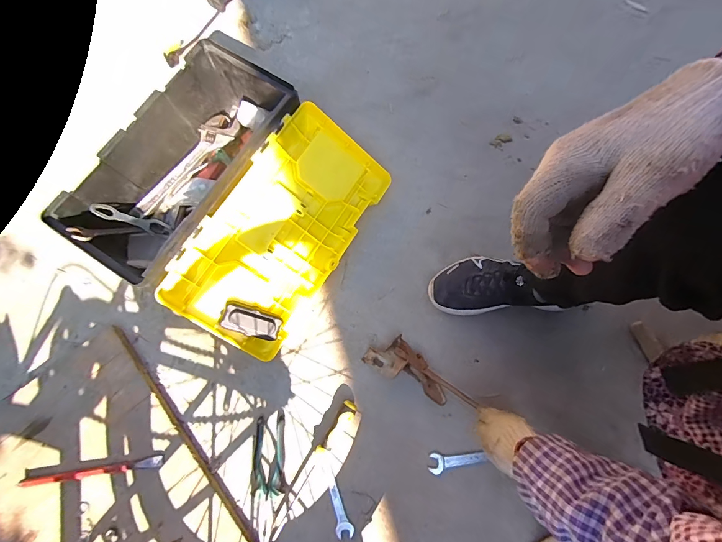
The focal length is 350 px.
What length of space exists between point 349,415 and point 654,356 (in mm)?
579

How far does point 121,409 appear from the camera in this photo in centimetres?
63.5

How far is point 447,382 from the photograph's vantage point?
0.629 meters

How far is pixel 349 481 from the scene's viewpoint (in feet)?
2.040

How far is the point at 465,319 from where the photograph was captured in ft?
2.266

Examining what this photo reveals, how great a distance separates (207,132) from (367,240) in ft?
1.330

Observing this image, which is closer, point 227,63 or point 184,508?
point 184,508

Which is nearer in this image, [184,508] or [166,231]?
[184,508]

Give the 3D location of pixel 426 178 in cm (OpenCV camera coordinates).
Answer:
(14.1, -20.1, 75.9)

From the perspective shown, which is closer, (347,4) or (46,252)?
(46,252)

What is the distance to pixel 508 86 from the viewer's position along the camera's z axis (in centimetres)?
82.3

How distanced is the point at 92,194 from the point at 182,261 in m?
0.210

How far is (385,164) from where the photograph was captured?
0.763 metres

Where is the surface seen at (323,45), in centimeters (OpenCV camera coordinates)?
(-9.0, -54.4, 84.7)

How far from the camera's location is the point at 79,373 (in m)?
0.656

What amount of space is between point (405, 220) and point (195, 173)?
462mm

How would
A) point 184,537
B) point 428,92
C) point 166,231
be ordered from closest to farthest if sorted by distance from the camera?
point 184,537
point 166,231
point 428,92

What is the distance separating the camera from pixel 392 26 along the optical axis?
864mm

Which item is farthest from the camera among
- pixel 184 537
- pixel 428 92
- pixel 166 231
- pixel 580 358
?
pixel 428 92

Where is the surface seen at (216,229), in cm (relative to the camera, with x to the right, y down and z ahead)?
(-26.0, -7.5, 63.1)

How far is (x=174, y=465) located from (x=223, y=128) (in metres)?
0.654

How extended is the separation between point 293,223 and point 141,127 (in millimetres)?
326

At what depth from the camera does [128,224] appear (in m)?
0.675
